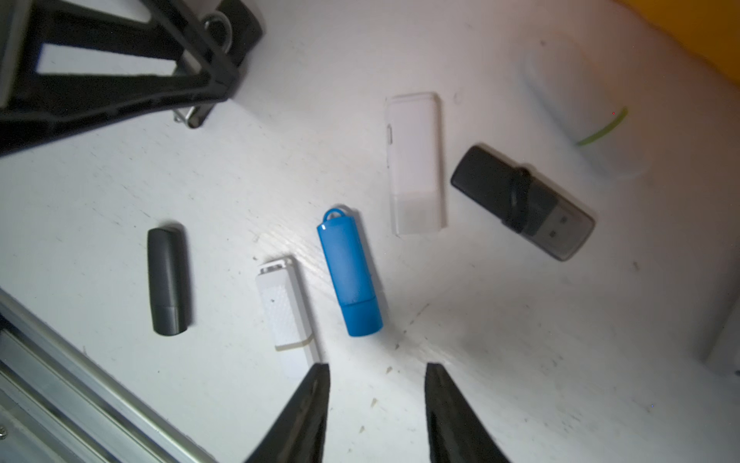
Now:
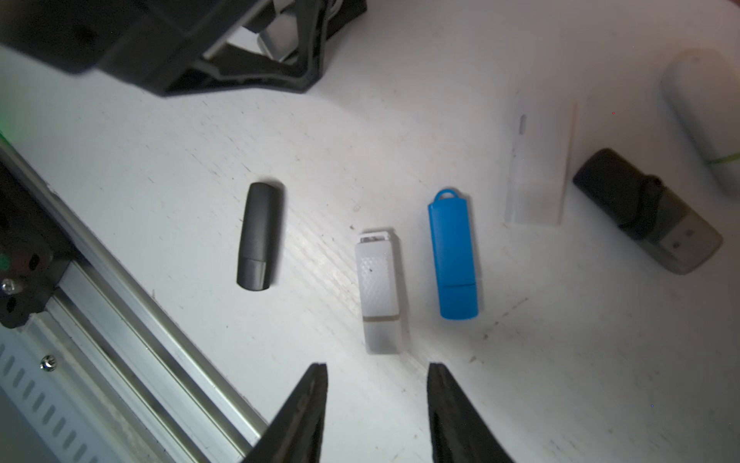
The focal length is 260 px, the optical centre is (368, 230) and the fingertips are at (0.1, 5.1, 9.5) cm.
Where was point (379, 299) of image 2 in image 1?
[286, 327]
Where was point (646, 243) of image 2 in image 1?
[526, 235]
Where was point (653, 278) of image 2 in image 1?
[540, 268]
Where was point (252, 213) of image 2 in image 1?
[156, 260]
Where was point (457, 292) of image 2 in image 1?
[357, 309]
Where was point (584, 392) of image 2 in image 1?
[496, 386]
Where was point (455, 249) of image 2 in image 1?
[349, 268]
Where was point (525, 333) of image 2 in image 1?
[432, 337]
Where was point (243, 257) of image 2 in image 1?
[155, 305]
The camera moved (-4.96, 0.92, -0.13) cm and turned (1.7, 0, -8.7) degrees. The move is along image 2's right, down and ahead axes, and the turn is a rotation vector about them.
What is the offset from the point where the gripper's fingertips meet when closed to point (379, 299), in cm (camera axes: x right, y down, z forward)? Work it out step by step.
In image 1: (286, 327)
Lens distortion: small
Corrected for the turn = (286, 327) rotated by (-1.7, 0, 8.7) degrees = (271, 322)
Shift in x = 271 − 379 = -108 px
Pixels from centre = 271 − 368 = -97 px
Depth = (focal length × move right − pixels from centre × move ahead) ÷ shift = (260 × (-4.96) − (-97) × (-0.13)) ÷ (-108) = (-1289.6 − 12.61) ÷ (-108) = -1302.21 ÷ (-108) = 12.1 cm
Right of the camera ≈ 0.5 cm
Down from the camera ≈ 2.9 cm
Offset = (right, down, depth) − fingertips = (0.5, 2.9, 12.1) − (0.1, 5.1, 9.5) = (0.4, -2.2, 2.6) cm
Is that point where the fingertips would close? no
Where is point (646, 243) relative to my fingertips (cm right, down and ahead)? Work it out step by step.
In image 1: (526, 235)
Lens distortion: small
Corrected for the turn = (526, 235) rotated by (-1.7, 0, 8.7) degrees = (523, 267)
Shift in x = 523 − 646 = -123 px
Pixels from centre = 523 − 368 = 155 px
Depth = (focal length × move right − pixels from centre × move ahead) ÷ shift = (260 × (-4.96) − 155 × (-0.13)) ÷ (-123) = (-1289.6 − (-20.15)) ÷ (-123) = -1269.45 ÷ (-123) = 10.3 cm
Right of the camera = (x − centre x) × depth ÷ focal length = (646 − 368) × 10.3 ÷ 260 = 11.0 cm
Down from the camera = (y − centre y) × depth ÷ focal length = (243 − 230) × 10.3 ÷ 260 = 0.5 cm
Offset = (right, down, depth) − fingertips = (11.0, 0.5, 10.3) − (0.1, 5.1, 9.5) = (10.9, -4.6, 0.8) cm
Is that point where the fingertips would close? no
